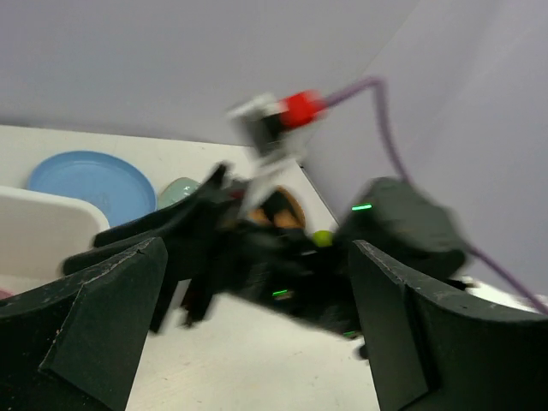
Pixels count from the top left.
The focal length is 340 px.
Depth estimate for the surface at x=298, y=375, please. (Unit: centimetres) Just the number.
57.4
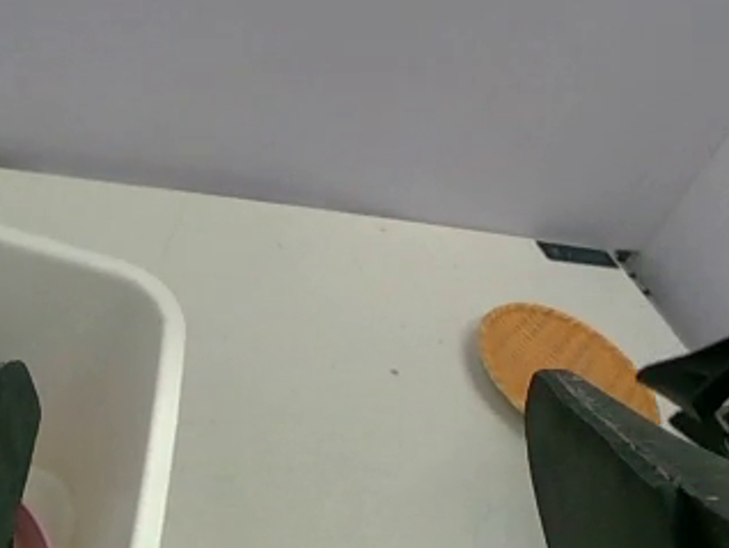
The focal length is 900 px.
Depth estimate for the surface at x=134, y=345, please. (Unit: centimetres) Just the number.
43.6
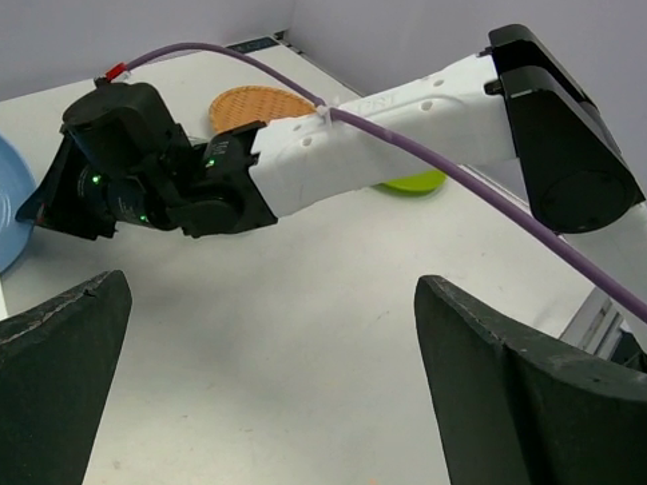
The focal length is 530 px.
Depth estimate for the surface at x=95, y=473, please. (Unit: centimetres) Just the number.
40.1
